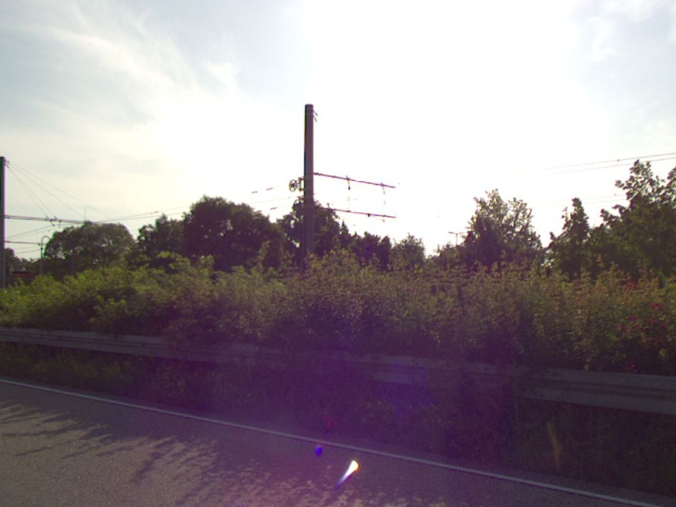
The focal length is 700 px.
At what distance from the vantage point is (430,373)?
6.94 metres

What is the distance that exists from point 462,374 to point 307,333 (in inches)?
81.9

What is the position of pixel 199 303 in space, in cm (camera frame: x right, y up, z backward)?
(-199, -70, -1012)

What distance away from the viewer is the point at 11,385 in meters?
11.1

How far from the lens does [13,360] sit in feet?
41.2

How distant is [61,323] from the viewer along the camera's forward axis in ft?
40.2

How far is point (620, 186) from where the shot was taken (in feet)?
169

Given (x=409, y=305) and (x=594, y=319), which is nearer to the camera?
(x=594, y=319)

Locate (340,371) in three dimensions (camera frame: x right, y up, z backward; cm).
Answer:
(3, -124, -755)

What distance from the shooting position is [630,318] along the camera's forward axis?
608 cm

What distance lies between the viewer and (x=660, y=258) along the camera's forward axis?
1908 inches

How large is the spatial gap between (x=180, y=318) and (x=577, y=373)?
18.2 feet

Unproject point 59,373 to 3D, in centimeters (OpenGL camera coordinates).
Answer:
(-432, -182, -1094)

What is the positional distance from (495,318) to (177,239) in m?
57.7

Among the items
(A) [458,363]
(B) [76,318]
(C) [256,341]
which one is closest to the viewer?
(A) [458,363]

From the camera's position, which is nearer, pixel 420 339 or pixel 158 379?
pixel 420 339

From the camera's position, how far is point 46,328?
12416 millimetres

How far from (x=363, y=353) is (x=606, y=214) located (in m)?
48.6

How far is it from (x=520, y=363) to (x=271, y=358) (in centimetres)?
339

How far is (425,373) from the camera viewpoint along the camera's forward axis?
657 centimetres

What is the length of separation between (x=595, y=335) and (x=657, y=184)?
170 ft

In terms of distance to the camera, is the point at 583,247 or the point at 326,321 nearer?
the point at 326,321

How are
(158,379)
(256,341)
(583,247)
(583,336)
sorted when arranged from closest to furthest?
(583,336), (256,341), (158,379), (583,247)
